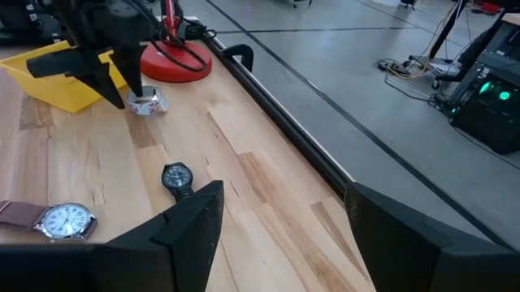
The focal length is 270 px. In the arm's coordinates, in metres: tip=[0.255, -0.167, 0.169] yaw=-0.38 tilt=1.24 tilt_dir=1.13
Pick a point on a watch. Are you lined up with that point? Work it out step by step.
Watch: at (66, 221)
Spot straight below the gripper: below the picture
Offset right in the picture ~ -0.176 m
Offset up in the picture ~ 0.078 m
Picture right, in the arm's axes = (cos(yaw), sin(yaw)) = (cos(-0.38), sin(-0.38)) = (0.929, -0.371)
Picture up, in the arm's axes = (-sin(yaw), cos(yaw)) = (0.371, 0.929)
Move = offset right * picture right + offset up * picture up = -0.176 * (0.929, -0.371) + 0.078 * (0.371, 0.929) = (-0.135, 0.138) m
New position = tip + move = (0.255, -0.167) + (-0.135, 0.138) = (0.120, -0.029) m
Length of the move = sqrt((-0.135)**2 + 0.138**2) = 0.193 m
Lined up (within 0.02 m)? 0.193 >= 0.02, so no
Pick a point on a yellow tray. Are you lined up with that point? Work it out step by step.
Yellow tray: at (58, 89)
Spot straight below the gripper: below the picture
Offset right in the picture ~ -0.276 m
Offset up in the picture ~ 0.263 m
Picture right, in the arm's axes = (cos(yaw), sin(yaw)) = (cos(-0.38), sin(-0.38)) = (0.929, -0.371)
Picture up, in the arm's axes = (-sin(yaw), cos(yaw)) = (0.371, 0.929)
Move = offset right * picture right + offset up * picture up = -0.276 * (0.929, -0.371) + 0.263 * (0.371, 0.929) = (-0.159, 0.347) m
New position = tip + move = (0.255, -0.167) + (-0.159, 0.347) = (0.096, 0.180) m
Length of the move = sqrt((-0.159)**2 + 0.347**2) = 0.382 m
Lined up (within 0.02 m)? 0.382 >= 0.02, so no
